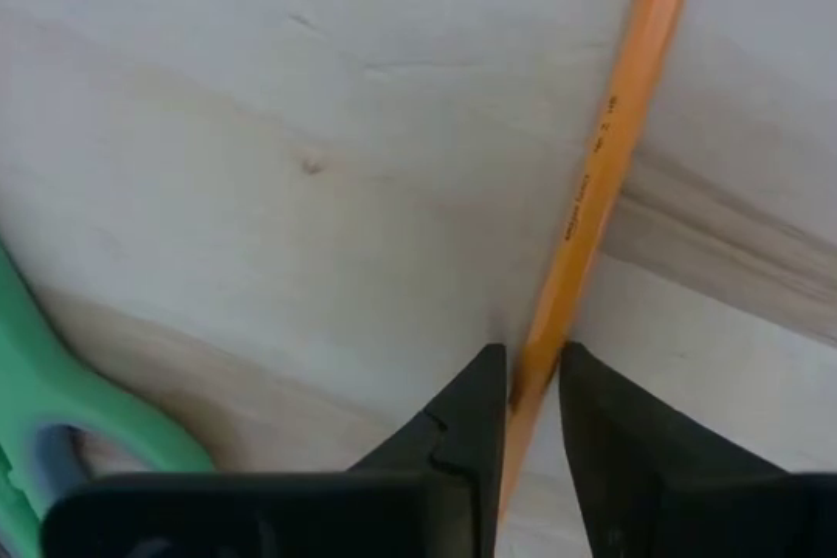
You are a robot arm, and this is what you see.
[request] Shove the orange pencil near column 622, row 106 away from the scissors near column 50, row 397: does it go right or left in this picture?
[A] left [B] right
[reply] B
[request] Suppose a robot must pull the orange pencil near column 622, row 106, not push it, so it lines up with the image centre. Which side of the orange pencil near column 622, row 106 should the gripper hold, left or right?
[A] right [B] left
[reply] B
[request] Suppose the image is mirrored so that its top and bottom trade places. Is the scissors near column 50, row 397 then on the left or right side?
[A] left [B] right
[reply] A
